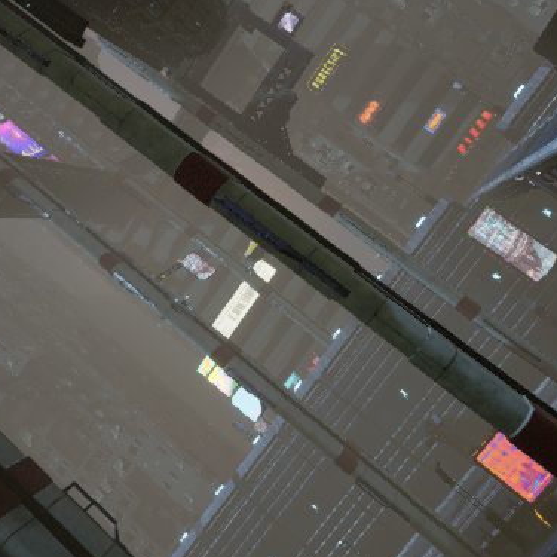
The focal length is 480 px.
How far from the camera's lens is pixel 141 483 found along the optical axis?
6483 centimetres

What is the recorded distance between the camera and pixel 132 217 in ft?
185

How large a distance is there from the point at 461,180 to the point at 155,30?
35.7 m

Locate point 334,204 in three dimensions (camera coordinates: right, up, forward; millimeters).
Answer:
(3154, 4135, 25452)

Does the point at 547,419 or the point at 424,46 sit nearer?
the point at 547,419

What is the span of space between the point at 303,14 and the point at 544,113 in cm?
2657

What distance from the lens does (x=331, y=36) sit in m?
46.2

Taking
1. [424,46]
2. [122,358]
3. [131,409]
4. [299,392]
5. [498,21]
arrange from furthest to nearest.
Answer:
[122,358] → [131,409] → [498,21] → [424,46] → [299,392]

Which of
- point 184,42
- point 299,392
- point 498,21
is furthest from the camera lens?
point 498,21

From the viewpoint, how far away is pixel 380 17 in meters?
47.2

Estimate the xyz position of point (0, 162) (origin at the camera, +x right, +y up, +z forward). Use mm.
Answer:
(-17855, 7686, 31736)

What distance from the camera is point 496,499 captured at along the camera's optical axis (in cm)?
3066

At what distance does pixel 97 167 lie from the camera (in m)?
54.4

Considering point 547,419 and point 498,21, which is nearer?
point 547,419

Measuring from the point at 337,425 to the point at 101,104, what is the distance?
111ft

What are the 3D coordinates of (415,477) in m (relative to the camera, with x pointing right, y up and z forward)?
(10.94, -15.47, 38.41)

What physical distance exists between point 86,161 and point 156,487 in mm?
42273

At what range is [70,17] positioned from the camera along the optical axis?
12094 millimetres

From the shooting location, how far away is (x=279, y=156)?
27.0 m

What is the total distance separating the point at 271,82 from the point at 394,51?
24125mm

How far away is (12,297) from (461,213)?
59233mm

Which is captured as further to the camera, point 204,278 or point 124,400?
point 124,400

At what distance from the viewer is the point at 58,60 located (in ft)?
37.7
